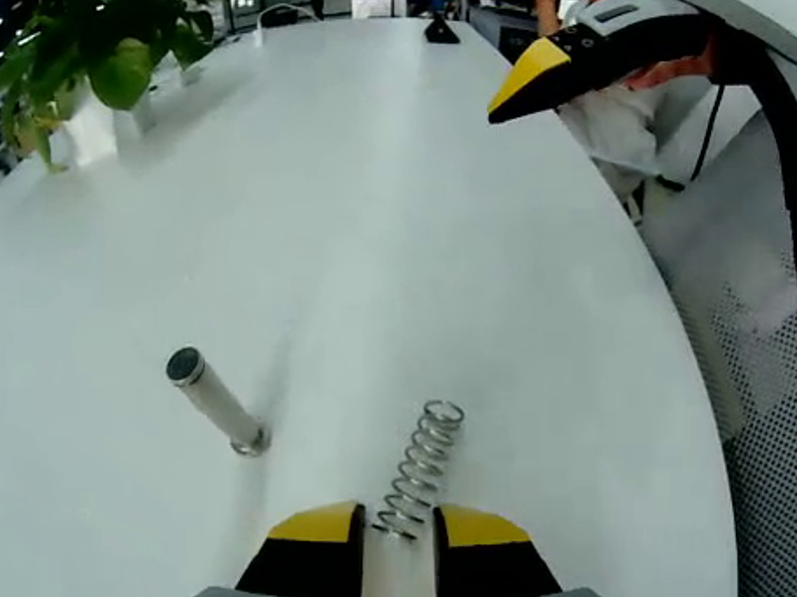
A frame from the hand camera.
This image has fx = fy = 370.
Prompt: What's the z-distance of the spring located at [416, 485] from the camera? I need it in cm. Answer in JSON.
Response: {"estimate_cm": 12.5}

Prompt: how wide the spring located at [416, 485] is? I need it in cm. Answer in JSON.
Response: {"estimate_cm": 1.6}

